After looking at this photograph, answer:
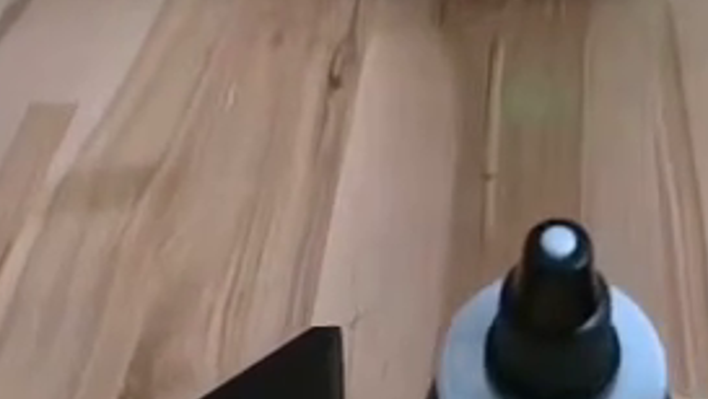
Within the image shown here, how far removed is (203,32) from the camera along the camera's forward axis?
0.936 ft

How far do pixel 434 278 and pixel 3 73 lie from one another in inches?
6.46

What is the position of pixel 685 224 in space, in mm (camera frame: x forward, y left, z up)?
(210, -87, -6)

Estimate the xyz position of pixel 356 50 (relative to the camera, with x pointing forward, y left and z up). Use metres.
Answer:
(0.269, -0.002, 0.047)

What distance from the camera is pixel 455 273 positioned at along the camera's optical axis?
213 mm

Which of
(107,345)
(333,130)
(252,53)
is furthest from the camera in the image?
(252,53)

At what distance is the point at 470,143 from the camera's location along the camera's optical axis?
239mm

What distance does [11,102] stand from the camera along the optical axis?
0.915 ft

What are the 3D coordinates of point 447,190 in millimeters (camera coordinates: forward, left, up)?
(230, -26, 2)

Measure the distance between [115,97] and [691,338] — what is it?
0.19 metres

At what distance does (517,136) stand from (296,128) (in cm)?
6.5

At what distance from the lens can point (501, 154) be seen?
0.769 ft

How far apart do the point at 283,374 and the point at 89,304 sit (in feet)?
0.49

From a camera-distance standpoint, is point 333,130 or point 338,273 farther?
point 333,130

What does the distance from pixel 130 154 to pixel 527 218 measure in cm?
11.8

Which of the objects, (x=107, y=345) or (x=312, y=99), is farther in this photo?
(x=312, y=99)

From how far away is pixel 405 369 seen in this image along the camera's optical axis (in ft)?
0.66

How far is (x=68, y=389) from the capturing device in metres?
0.21

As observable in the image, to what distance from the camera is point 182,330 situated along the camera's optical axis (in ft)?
0.71

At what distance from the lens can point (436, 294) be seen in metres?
0.21

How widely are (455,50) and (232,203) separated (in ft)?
0.28

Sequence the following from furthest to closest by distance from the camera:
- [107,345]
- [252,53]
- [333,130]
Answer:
1. [252,53]
2. [333,130]
3. [107,345]

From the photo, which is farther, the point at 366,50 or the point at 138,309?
the point at 366,50
